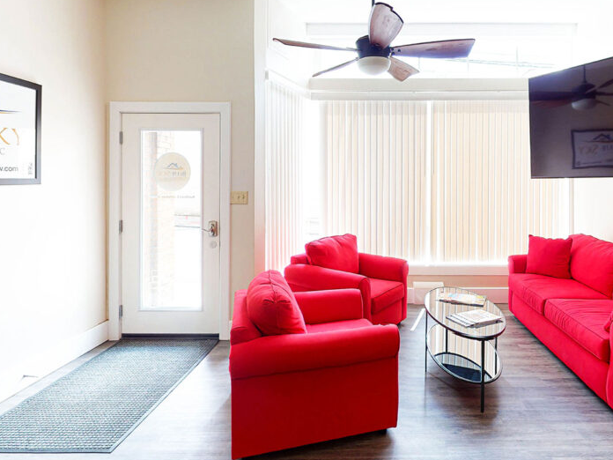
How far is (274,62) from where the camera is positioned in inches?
151

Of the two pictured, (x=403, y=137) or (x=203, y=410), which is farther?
(x=403, y=137)

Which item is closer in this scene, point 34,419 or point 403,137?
point 34,419

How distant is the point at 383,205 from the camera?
476 cm

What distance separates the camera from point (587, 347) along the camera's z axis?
2.82m

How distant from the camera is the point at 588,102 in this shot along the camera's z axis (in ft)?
11.1

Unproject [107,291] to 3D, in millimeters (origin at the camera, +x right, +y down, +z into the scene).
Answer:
(-1837, 557, 3571)

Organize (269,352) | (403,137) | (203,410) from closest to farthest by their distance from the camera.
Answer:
(269,352) < (203,410) < (403,137)

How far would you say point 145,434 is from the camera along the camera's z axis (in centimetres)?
226

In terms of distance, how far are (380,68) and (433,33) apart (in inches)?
87.1

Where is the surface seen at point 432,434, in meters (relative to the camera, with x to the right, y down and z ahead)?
(0.68, 1.13, 2.40)

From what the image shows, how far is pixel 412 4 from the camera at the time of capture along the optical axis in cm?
401

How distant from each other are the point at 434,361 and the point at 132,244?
2702 millimetres

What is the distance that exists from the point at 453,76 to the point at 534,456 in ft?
13.0

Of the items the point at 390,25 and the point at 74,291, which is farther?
the point at 74,291

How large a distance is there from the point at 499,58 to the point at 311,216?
2877 mm

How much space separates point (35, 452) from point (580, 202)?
5.39m

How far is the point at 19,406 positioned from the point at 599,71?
477cm

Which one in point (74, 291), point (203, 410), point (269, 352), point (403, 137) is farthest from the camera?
point (403, 137)

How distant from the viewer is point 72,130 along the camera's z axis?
304 centimetres

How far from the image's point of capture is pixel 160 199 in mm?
3522

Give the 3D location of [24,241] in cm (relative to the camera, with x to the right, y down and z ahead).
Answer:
(-197, 8, 263)

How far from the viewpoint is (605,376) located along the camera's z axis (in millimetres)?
2695
